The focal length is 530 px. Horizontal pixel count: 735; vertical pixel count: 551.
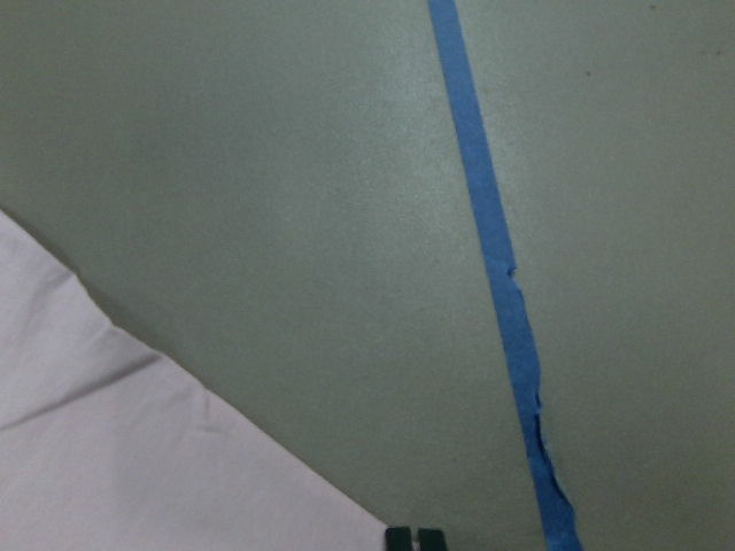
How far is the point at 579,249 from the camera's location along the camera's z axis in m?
0.176

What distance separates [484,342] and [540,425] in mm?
30

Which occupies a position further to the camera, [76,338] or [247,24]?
[247,24]

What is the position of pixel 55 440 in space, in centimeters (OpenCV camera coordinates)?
(-10.0, 5.3, 17.0)

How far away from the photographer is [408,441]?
0.164 meters

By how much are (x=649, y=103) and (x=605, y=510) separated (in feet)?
0.451

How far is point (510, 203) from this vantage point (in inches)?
7.17

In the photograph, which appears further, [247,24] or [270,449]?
[247,24]

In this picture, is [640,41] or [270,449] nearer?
[270,449]

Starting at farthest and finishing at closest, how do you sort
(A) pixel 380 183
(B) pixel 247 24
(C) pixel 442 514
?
(B) pixel 247 24, (A) pixel 380 183, (C) pixel 442 514

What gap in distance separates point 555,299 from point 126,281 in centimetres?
14.5

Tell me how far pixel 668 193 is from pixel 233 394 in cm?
16.0

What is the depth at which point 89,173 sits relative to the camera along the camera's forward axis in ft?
0.641

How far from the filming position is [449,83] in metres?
0.196

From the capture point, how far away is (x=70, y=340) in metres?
0.178

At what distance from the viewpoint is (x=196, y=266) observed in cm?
18.3

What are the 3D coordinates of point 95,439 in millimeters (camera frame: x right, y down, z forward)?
(-87, 53, 170)

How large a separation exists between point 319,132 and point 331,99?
14 mm

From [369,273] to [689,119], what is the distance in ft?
0.410

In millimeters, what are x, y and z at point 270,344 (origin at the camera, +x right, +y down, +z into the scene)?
(-32, 23, 175)

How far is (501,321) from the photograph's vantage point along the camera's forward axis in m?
0.172

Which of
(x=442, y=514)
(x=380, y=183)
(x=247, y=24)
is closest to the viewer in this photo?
(x=442, y=514)

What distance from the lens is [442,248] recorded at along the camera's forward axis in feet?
0.589
